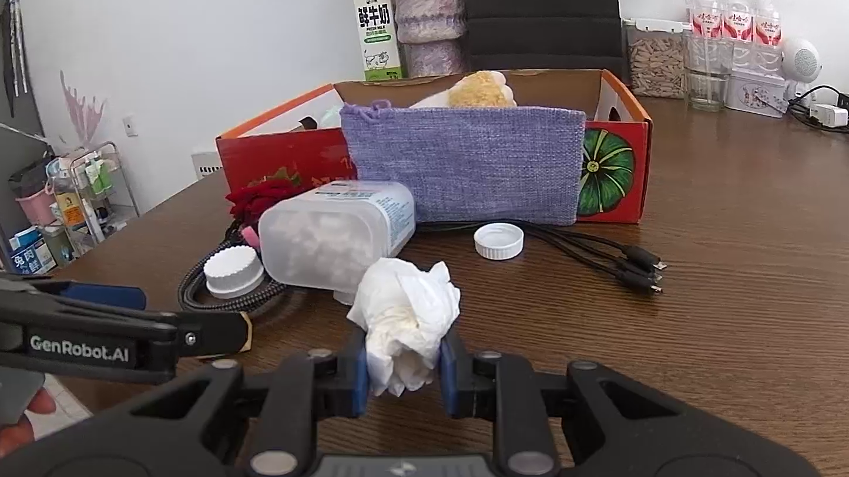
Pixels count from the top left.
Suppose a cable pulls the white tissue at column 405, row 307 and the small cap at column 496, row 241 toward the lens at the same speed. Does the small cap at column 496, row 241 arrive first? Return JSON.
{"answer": "no"}
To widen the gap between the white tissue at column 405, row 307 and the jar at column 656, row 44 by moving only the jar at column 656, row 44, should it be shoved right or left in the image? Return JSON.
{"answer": "right"}
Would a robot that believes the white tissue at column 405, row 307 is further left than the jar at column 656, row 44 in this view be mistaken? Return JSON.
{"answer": "no"}
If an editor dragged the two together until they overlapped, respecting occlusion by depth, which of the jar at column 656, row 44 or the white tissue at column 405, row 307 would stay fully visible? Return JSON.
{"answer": "the white tissue"}
